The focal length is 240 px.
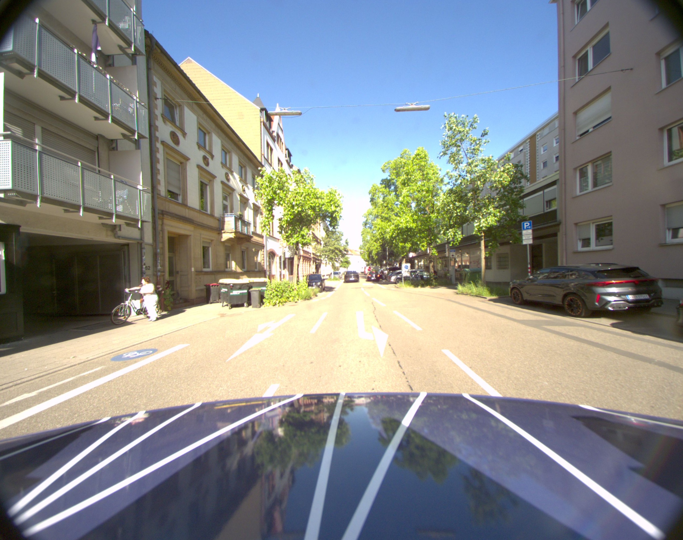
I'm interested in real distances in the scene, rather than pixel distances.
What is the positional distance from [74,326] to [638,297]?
17.0m

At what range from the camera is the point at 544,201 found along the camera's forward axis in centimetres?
1659

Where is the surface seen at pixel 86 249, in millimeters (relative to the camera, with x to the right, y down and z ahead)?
(-9854, -907, 9207)

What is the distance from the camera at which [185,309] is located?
11.3 meters

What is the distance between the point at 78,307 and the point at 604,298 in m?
17.4

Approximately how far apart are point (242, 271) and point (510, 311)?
53.6 ft

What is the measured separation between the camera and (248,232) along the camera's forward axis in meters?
16.3

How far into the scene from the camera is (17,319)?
5.75 m

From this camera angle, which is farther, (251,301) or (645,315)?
(251,301)

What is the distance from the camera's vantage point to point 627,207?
9.65 meters

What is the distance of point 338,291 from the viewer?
2002cm

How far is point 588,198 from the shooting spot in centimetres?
1123

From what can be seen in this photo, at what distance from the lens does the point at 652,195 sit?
885cm

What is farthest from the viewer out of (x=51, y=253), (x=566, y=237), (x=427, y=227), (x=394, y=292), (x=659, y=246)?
(x=427, y=227)

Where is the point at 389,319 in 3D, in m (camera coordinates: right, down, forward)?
(1.56, 1.57, 7.96)

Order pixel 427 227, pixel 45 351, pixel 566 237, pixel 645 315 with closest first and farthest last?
pixel 45 351 → pixel 645 315 → pixel 566 237 → pixel 427 227

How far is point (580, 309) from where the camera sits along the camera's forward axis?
7.27 metres

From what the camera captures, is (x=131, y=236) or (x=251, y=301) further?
(x=251, y=301)

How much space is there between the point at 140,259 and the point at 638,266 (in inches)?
754

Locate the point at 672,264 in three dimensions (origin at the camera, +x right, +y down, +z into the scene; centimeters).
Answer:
(1144, -27, 833)

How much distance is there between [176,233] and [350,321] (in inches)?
356

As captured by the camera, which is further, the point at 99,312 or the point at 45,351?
the point at 99,312

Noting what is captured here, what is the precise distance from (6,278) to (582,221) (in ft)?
67.4
